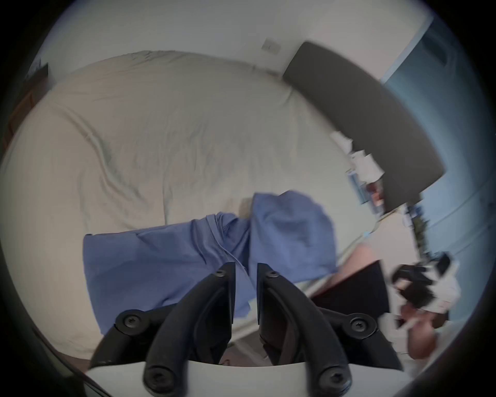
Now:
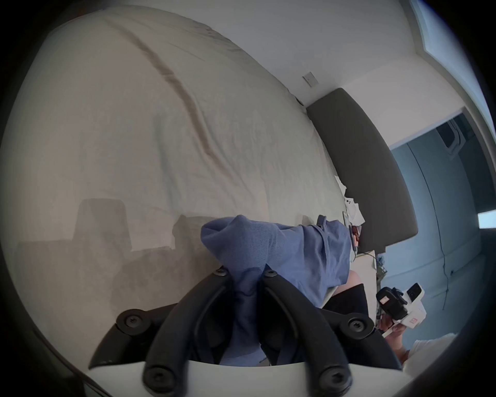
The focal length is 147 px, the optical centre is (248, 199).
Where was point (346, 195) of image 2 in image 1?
[353, 150]
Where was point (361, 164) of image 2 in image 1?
[358, 109]
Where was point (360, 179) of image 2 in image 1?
[363, 126]
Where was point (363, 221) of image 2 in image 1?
[380, 173]
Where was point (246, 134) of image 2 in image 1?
[152, 144]
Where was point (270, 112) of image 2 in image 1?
[204, 101]
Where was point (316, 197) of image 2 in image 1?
[281, 167]
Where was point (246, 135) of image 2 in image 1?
[153, 145]
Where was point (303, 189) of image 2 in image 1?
[248, 165]
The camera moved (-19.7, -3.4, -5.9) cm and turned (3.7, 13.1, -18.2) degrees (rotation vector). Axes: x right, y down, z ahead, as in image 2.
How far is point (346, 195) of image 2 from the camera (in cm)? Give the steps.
Same point in image 1: (353, 150)
Lens distortion: too large to triangulate
Estimated depth ≈ 97.2 cm
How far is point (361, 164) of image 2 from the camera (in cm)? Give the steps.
Same point in image 1: (358, 109)
Lens distortion: too large to triangulate
Estimated depth ≈ 89.3 cm
